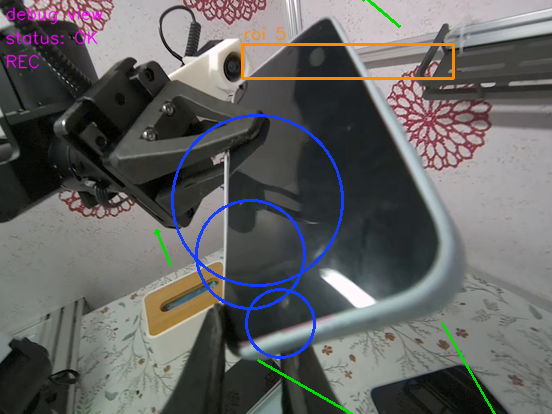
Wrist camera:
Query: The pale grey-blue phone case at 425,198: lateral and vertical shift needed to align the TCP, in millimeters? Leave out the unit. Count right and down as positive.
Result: +46, -51
